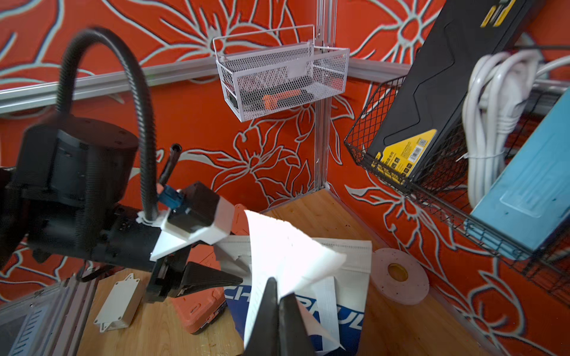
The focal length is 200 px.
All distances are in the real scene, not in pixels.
The distance separating pixel x=152, y=332 and pixel x=305, y=131 is roughly 61.0 centimetres.
Relative to the camera, pixel x=111, y=333 sits at a depth of 42.4 centimetres.
Out of pixel x=172, y=281 and pixel x=446, y=279, the one further from the camera is pixel x=446, y=279.
Measured point to point, pixel x=446, y=279 and pixel x=267, y=136 are 53.5 centimetres apart.
From pixel x=111, y=333 to pixel x=172, y=281 it is 39.2 centimetres.
